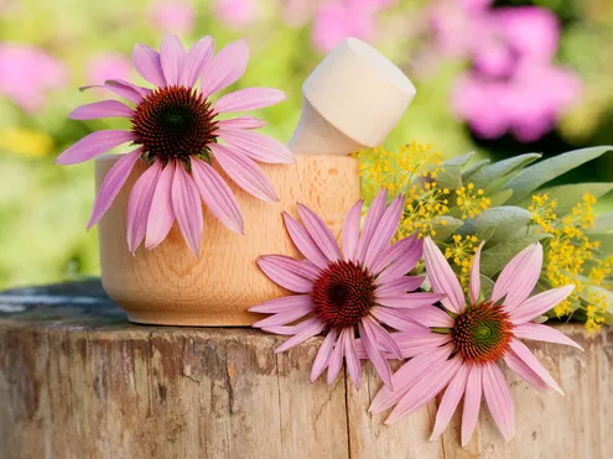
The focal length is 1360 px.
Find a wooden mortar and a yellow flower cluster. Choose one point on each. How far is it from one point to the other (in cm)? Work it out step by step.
Wooden mortar: pixel (222, 249), depth ≈ 55.4 cm
Yellow flower cluster: pixel (576, 257), depth ≈ 57.3 cm
Offset in the image plane ≈ 14.7 cm
Depth offset = 57.3 − 55.4 = 1.9 cm
Distance = √(offset in the image plane² + depth offset²) = √(14.7² + 1.9²) = 14.8 cm
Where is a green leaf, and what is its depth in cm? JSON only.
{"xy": [551, 170], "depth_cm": 59.4}
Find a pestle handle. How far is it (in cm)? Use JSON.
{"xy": [351, 102], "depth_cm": 56.7}
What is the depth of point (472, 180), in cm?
59.3
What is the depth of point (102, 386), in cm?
57.0
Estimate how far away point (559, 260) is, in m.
0.584
